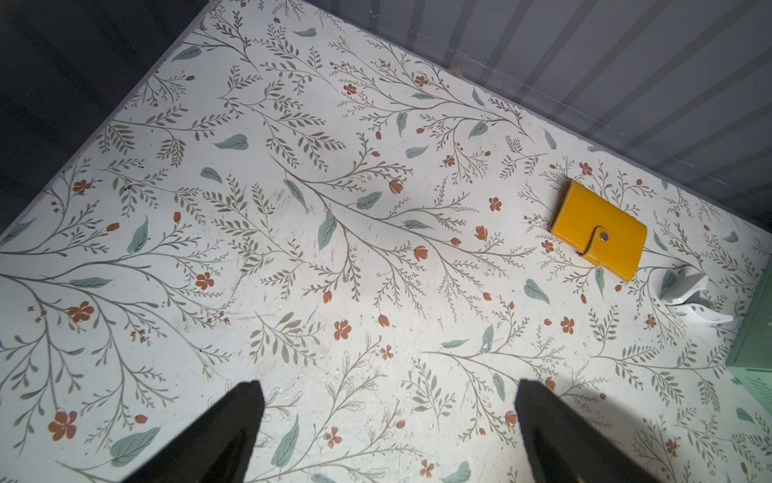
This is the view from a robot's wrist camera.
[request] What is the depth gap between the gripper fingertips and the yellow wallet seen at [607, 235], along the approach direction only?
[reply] 0.211 meters.
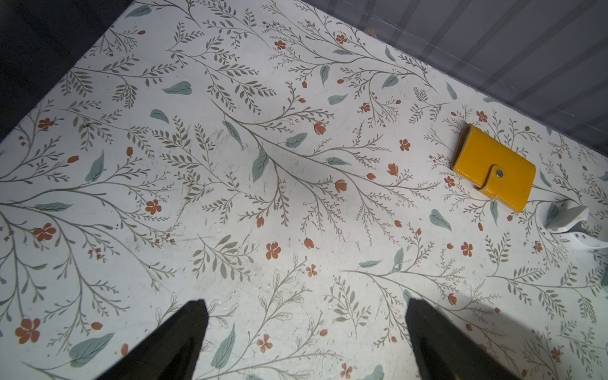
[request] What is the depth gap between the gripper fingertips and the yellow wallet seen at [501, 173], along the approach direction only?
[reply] 0.192 meters.
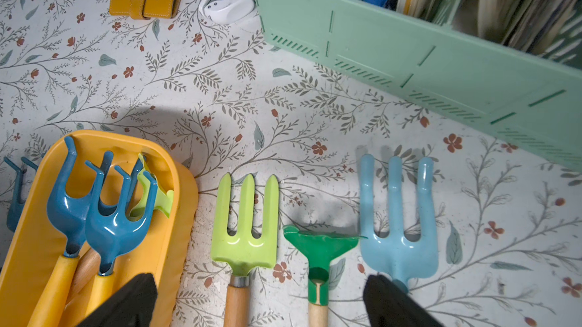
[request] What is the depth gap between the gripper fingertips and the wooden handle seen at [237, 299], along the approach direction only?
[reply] 0.073 meters.
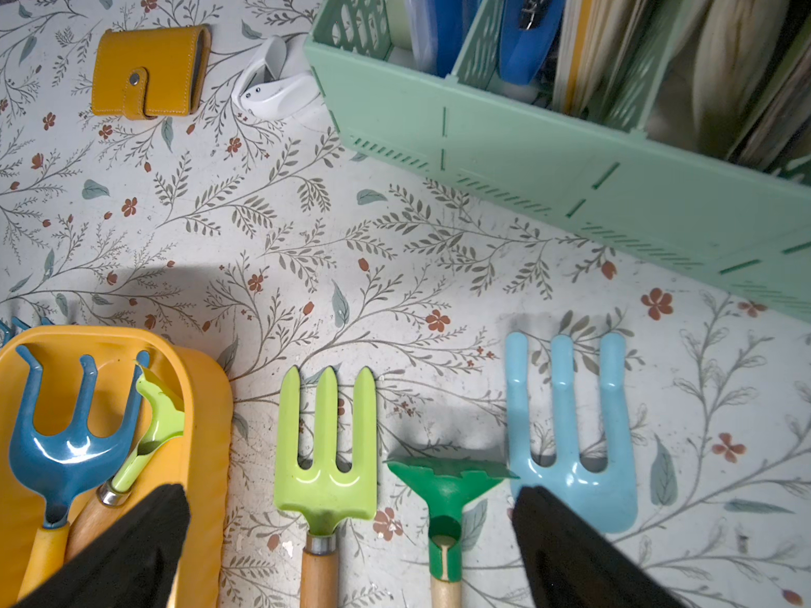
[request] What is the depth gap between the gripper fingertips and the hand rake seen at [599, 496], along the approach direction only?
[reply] 0.071 meters.
